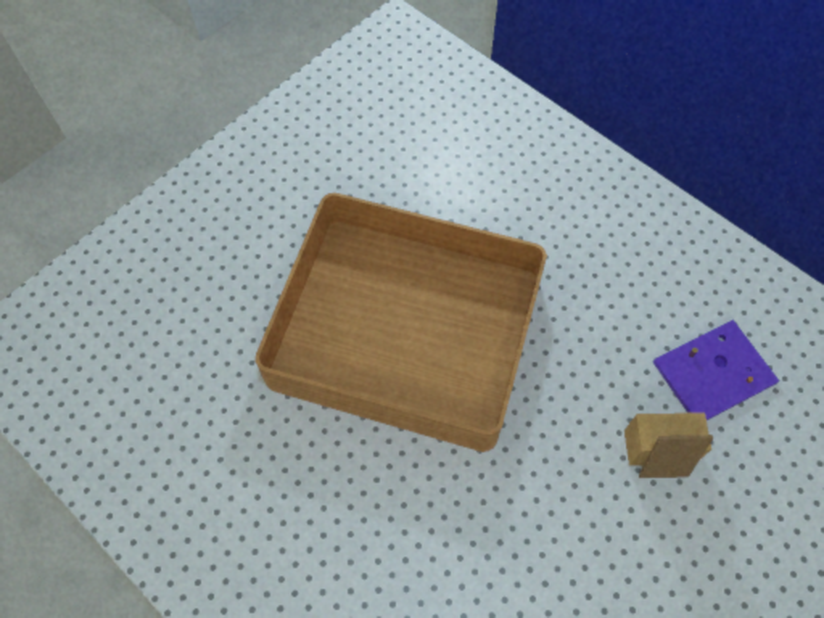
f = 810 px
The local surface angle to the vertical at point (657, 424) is 90°.
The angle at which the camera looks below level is 64°.
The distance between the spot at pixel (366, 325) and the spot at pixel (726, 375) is 46.2 centimeters.
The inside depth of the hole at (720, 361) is 0.9 centimeters.
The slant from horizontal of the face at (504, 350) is 0°.
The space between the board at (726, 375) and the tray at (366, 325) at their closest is 16.4 centimeters.
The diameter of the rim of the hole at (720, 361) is 1.8 centimeters.
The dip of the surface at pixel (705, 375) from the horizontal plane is 0°.
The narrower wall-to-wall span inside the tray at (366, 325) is 25.5 centimeters.
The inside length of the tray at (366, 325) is 29.5 centimeters.
